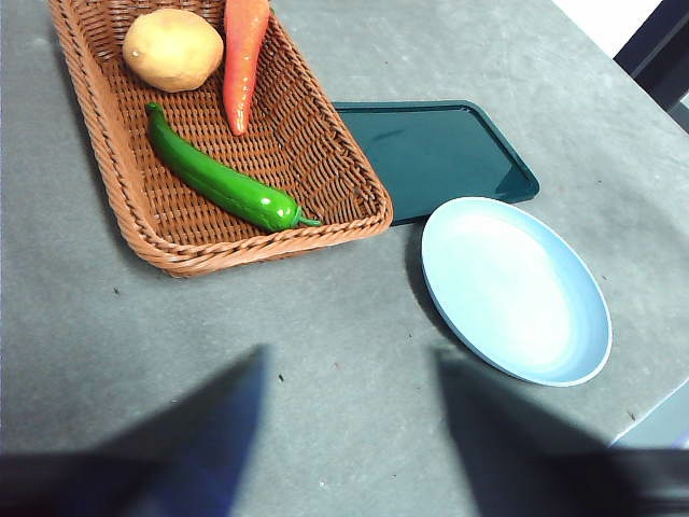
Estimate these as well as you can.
**Is the gripper currently to the right of the potato at pixel column 173, row 47, so that it must move left?
[1] Yes [2] No**
[1]

**Is the gripper currently to the right of the brown wicker basket at pixel column 199, row 253, so that it must move left?
[1] No [2] Yes**
[2]

**Is the gripper currently to the right of the carrot at pixel column 244, row 54, so that it must move left?
[1] Yes [2] No**
[1]

**Is the gripper currently to the right of the green pepper at pixel column 220, row 178, so that it must move left?
[1] No [2] Yes**
[2]

**Is the gripper currently to the right of the blue plate at pixel column 515, row 292, so that it must move left?
[1] No [2] Yes**
[1]

**which way in the cam pic up or down so the jaws face the carrot at pixel column 244, row 54
[1] down [2] up**
[2]

**Camera frame question: should the TCP go up or down to point at the potato at pixel column 173, row 47?
[1] down [2] up**
[2]

**Tool tip moves 70 centimetres along its heading. Still short of the blue plate at pixel column 515, row 292 afterwards?
[1] Yes [2] No**
[2]

